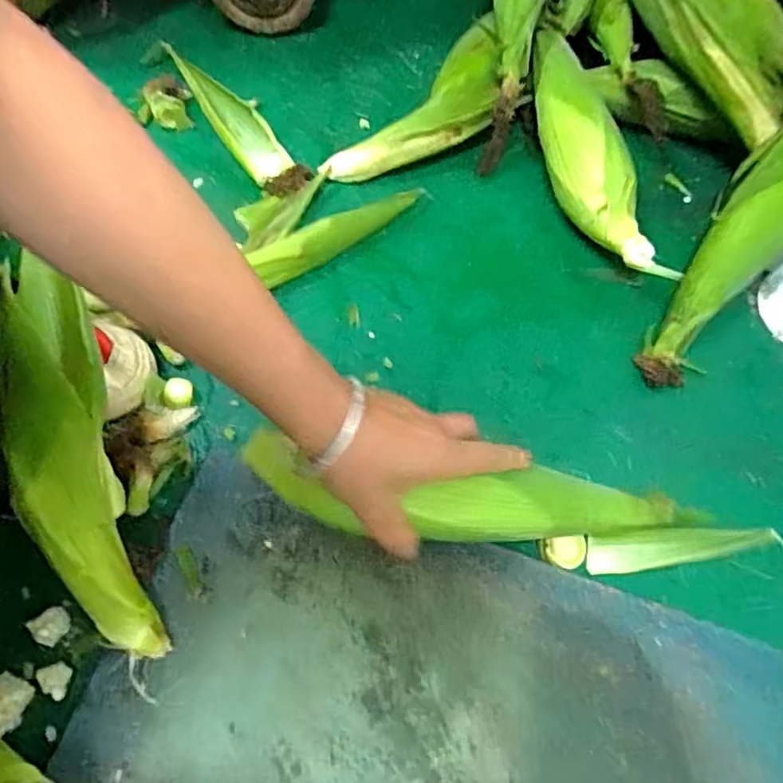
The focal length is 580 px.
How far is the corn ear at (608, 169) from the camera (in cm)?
55.7
